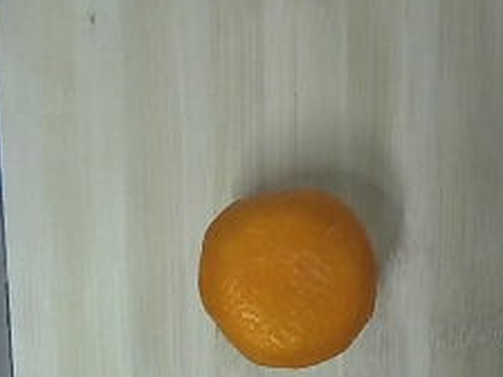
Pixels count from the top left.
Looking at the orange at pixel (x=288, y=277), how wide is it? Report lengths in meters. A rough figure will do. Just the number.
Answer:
0.07
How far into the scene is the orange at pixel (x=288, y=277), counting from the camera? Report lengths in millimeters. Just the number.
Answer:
386
